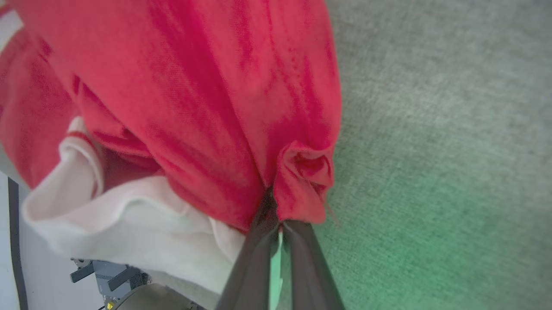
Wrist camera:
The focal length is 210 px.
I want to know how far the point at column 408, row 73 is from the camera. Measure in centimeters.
about 6.4cm
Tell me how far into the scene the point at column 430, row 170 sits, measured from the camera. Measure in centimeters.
about 7.0cm
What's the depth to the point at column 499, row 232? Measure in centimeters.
about 6.5cm
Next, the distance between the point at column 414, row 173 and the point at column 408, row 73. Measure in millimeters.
about 33mm
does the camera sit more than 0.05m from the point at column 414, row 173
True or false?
true
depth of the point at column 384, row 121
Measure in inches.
about 2.8in
